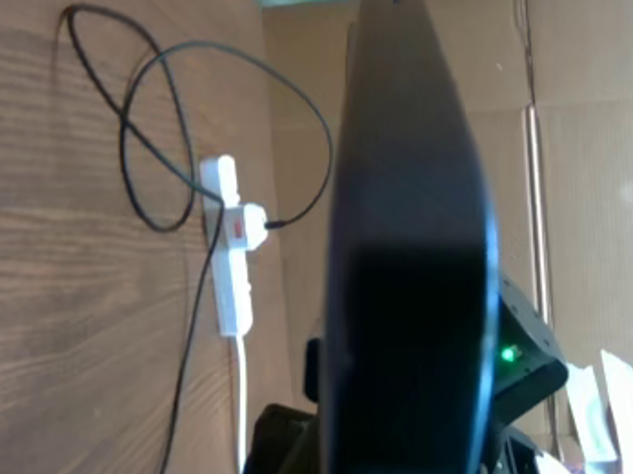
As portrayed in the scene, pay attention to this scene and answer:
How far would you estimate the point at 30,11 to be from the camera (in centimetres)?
38.0

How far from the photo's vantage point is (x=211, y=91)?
72.4 cm

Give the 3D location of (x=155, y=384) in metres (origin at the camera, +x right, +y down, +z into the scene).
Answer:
(-0.137, 0.126, 0.513)

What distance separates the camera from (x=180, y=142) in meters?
0.611

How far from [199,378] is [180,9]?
39.0cm

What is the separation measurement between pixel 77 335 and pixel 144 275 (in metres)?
0.113

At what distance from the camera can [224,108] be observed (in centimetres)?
76.9

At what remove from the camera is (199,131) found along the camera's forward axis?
2.194 ft

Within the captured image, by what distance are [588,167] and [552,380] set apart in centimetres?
73.6

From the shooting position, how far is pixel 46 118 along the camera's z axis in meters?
0.388

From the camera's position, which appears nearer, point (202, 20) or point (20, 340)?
point (20, 340)

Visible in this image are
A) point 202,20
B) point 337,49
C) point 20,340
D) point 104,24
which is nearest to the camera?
point 20,340

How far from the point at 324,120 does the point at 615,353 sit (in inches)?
24.49

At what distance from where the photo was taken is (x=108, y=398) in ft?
1.430

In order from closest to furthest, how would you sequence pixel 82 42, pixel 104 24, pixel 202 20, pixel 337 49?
pixel 82 42
pixel 104 24
pixel 202 20
pixel 337 49

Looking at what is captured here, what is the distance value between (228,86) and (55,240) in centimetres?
44.7

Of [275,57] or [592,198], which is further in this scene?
[275,57]

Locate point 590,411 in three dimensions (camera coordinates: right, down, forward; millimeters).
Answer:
(458, 292, 958)

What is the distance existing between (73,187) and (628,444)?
0.950m

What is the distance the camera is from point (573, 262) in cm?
95.2

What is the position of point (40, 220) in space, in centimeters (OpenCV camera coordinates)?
(-17.0, -1.0, 37.5)

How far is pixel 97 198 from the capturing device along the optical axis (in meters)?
0.443
